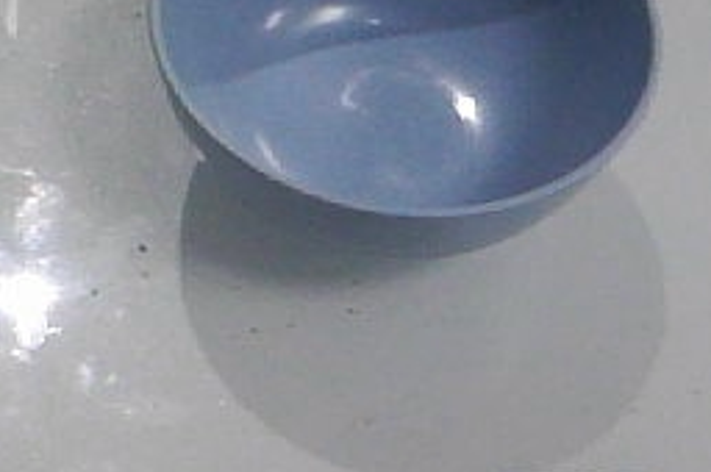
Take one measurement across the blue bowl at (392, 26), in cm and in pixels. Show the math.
Actual size ≈ 13.4 cm
Edge pixels: (154, 1), (651, 56)
Size in pixels = sqrt((651 - 154)^2 + (56 - 1)^2) = 500 px
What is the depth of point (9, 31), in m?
0.435
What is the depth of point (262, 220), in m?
0.396
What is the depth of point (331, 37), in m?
0.425
